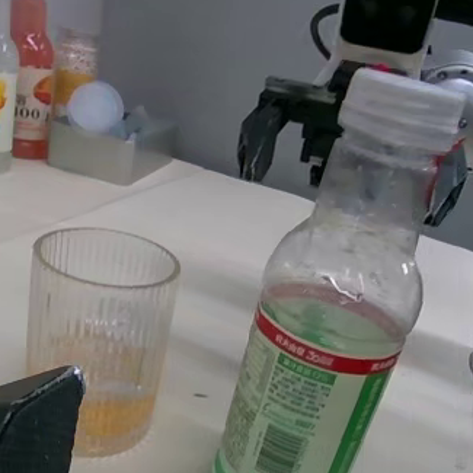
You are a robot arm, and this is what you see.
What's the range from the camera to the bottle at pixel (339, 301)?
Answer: 0.206 m
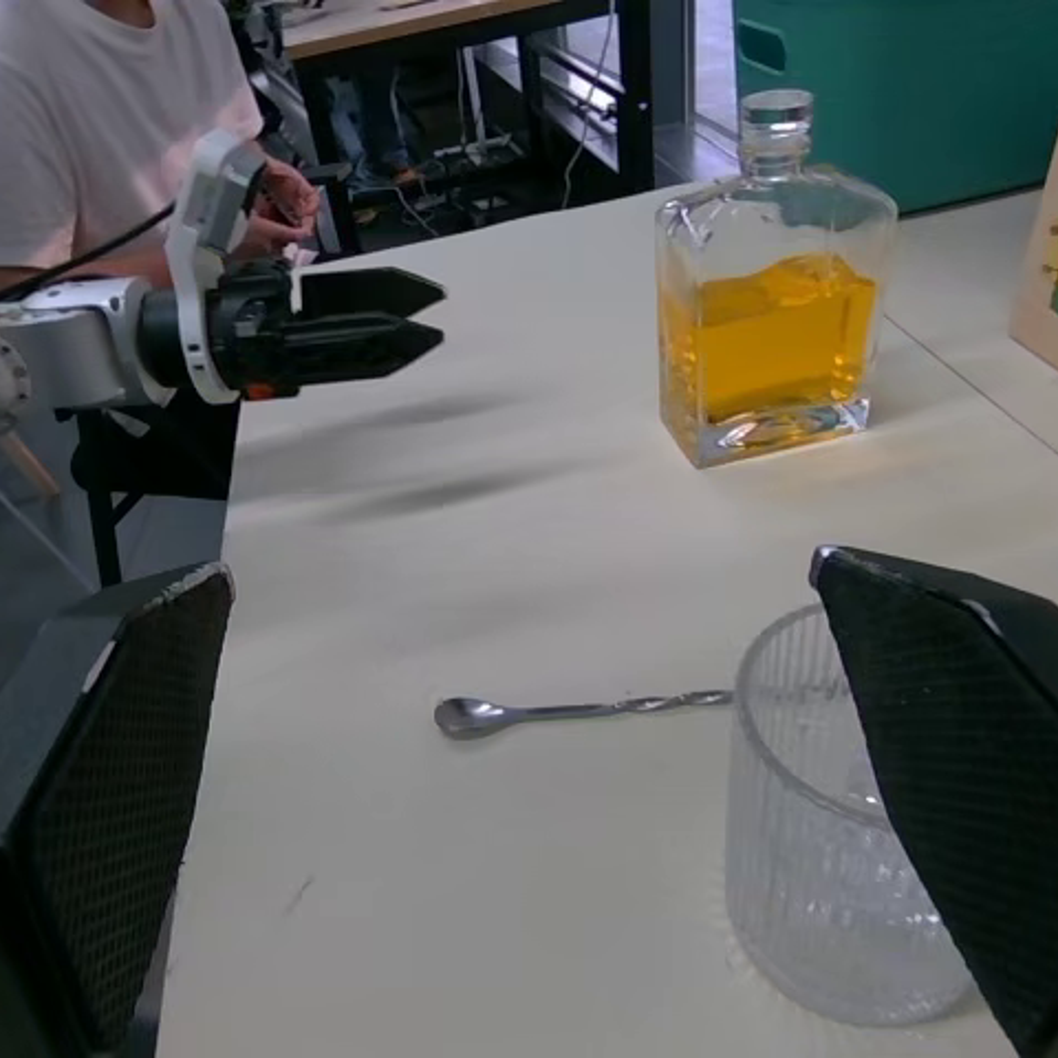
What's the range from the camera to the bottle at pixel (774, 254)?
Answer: 0.366 m
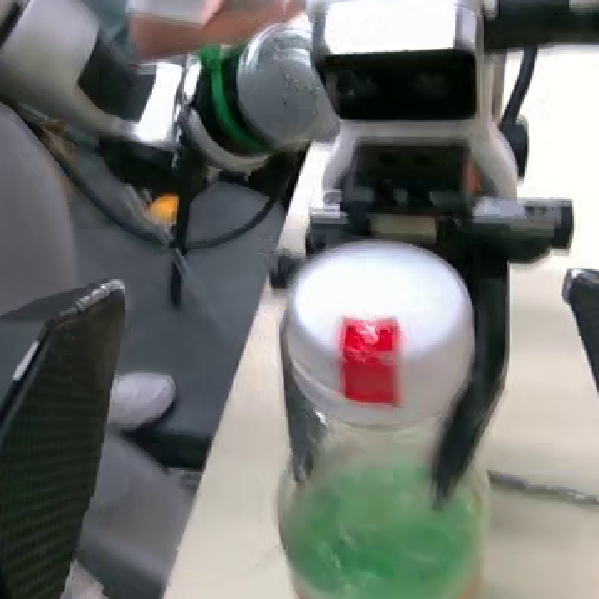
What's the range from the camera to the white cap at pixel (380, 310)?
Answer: 0.128 m
